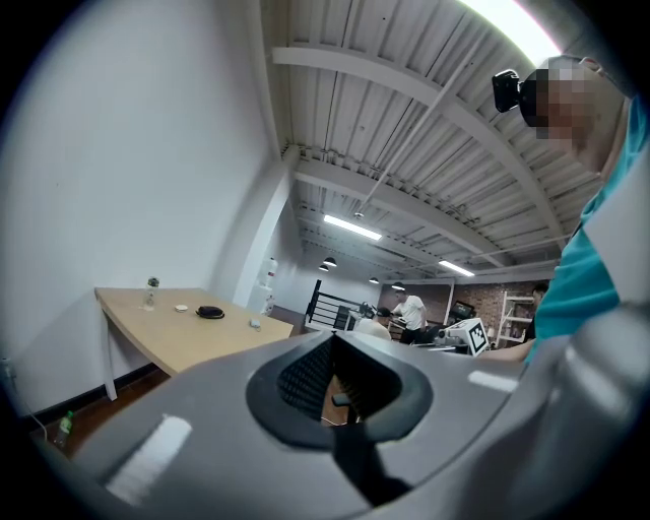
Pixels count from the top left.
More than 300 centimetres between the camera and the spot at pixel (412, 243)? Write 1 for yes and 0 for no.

1

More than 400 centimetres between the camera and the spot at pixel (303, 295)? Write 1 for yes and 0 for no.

1

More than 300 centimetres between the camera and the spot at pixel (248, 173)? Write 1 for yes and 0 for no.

0

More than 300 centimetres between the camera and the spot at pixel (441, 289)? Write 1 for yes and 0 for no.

1

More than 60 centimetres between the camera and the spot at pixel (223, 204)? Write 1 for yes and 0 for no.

1

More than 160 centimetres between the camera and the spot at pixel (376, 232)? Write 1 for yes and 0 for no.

1

